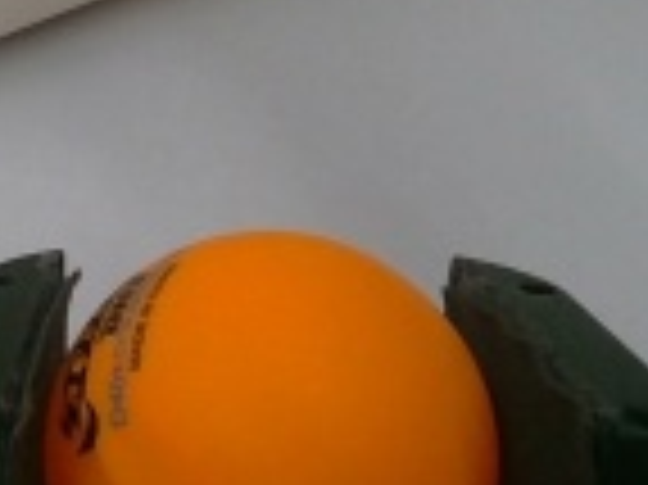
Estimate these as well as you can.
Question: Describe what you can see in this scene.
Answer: An orange ball with dark printing on its left side sits between two dark green gripper jaws. Behind it is a plain, pale grey surface. A small part of a beige object shows in the top left corner.

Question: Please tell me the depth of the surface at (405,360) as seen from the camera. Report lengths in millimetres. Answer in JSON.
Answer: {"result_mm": 69}

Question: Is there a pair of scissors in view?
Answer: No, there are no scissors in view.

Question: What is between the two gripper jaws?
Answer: An orange ball

